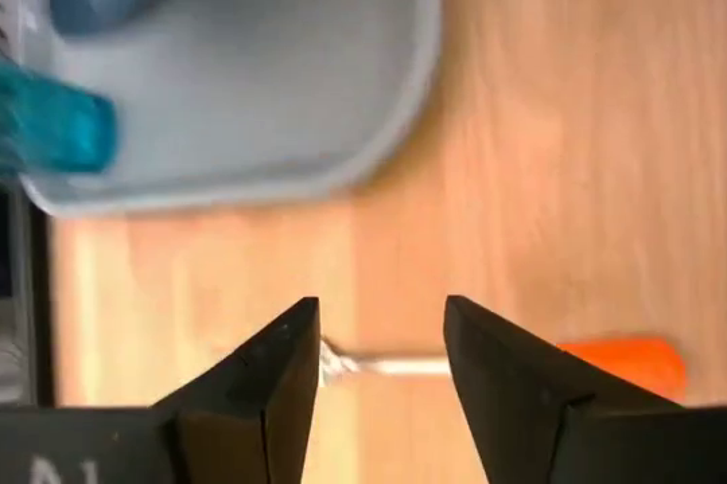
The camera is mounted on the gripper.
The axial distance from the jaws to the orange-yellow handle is 3.4 centimetres.
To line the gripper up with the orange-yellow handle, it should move 9.5 centimetres to the right and 3.4 centimetres down.
